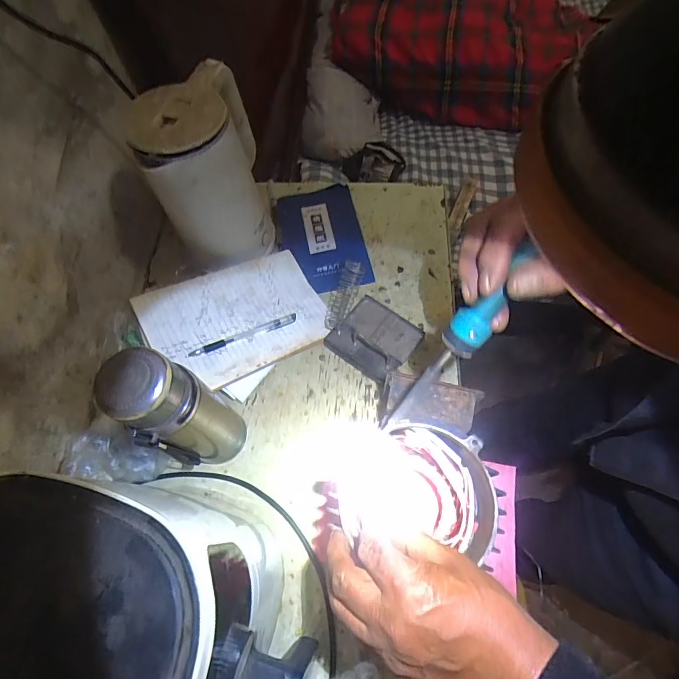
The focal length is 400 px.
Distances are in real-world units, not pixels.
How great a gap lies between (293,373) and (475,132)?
39.16 inches

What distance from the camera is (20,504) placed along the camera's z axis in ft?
0.858

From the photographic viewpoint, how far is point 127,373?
331mm

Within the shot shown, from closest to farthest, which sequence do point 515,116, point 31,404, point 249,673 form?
point 249,673 < point 31,404 < point 515,116

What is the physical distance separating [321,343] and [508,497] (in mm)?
316

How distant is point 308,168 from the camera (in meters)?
1.075

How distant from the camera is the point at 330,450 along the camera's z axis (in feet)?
1.728

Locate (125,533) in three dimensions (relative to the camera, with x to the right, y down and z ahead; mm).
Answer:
(-136, 123, 252)

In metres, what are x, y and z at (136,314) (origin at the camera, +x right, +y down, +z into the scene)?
(-0.272, -0.033, 0.533)

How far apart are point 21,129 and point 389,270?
1.559ft

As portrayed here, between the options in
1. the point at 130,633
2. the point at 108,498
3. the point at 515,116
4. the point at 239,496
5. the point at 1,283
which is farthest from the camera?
the point at 515,116

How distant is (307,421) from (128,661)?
329mm

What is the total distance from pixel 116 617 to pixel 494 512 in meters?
0.298

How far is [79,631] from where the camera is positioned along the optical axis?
0.763 ft

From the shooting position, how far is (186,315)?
556 mm

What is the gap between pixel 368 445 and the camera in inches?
20.72

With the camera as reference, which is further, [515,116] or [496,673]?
[515,116]

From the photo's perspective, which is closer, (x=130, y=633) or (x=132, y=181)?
(x=130, y=633)

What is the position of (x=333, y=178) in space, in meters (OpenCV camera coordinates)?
(-0.016, -0.437, 1.078)

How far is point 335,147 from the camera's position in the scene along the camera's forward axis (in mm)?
1076

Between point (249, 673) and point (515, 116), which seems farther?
point (515, 116)

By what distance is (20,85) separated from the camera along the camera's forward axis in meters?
0.414

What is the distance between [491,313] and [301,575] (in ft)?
1.279
